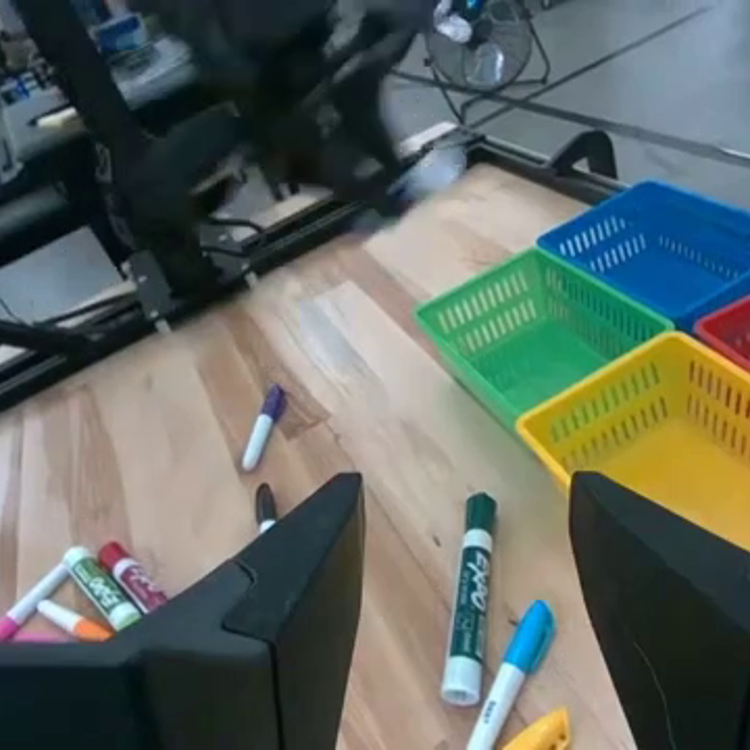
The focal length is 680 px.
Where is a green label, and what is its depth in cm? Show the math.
Location: (476, 563)
Opposite edges: (465, 655), (478, 547)
Span in the image = sqrt((478 - 465)**2 + (655 - 547)**2) = 109 px
Physical span ~ 5.9 cm
Depth = focal length * physical span / span in the image = 680 * 5.9 / 109 = 36.8 cm
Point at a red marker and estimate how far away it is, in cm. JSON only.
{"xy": [130, 573], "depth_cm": 43.5}
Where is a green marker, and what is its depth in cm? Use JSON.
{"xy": [463, 678], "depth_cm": 31.5}
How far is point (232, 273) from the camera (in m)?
0.730
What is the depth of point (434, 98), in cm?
376.5
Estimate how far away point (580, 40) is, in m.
4.000
